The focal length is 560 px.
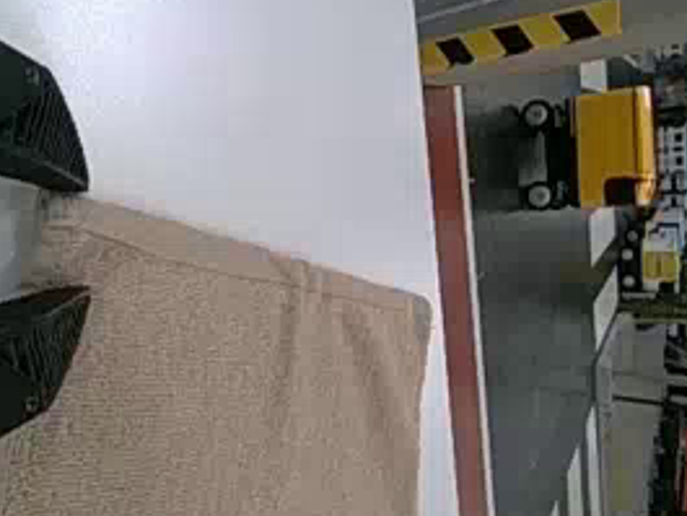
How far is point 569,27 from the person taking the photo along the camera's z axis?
5.775 ft

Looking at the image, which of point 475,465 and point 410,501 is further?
point 475,465

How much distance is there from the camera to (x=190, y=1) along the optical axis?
0.856 feet

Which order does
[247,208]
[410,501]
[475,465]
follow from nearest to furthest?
[247,208]
[410,501]
[475,465]

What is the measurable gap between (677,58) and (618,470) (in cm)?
950.5

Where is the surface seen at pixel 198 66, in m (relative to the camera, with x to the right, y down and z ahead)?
(-0.071, -0.094, 0.265)

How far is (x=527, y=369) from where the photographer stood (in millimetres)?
4011

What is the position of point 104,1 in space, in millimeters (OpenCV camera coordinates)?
(-100, -108, 222)

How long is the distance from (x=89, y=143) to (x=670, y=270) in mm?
8797

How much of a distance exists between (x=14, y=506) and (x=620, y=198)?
3926 millimetres

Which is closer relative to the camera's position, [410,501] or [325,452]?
[325,452]

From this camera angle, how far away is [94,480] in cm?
21.7

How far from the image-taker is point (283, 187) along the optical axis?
0.319m

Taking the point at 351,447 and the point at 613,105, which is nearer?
the point at 351,447

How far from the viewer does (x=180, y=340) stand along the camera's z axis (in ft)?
0.826

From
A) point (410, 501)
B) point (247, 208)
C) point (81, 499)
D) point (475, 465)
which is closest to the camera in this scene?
point (81, 499)

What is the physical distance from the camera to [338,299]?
0.348 m

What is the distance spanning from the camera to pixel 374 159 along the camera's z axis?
40.4 centimetres

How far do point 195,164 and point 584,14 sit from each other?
1789 millimetres

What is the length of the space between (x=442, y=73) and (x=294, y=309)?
2138mm

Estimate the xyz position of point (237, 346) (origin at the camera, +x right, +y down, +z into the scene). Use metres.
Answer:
(-0.054, 0.045, 0.282)

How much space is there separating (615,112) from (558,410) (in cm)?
242.6

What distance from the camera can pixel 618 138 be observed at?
358.3cm
